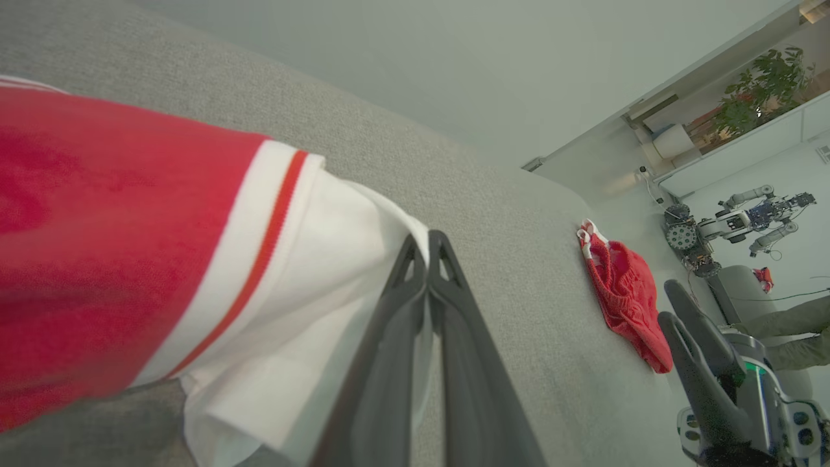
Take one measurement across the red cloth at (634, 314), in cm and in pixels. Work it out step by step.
Real size: about 16.8 cm
Opposite edges: (609, 241), (654, 370)
Apparent size = sqrt((654 - 609)^2 + (370 - 241)^2) = 137 px
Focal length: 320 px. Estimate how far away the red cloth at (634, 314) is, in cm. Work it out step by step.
Distance = focal length * real size / apparent size = 320 * 16.8 / 137 = 39.2 cm
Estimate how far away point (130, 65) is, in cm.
15.3
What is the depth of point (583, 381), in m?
0.280
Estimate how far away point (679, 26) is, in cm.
55.1
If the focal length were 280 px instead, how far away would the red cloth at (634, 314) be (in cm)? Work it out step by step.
Distance = focal length * real size / apparent size = 280 * 16.8 / 137 = 34.3 cm
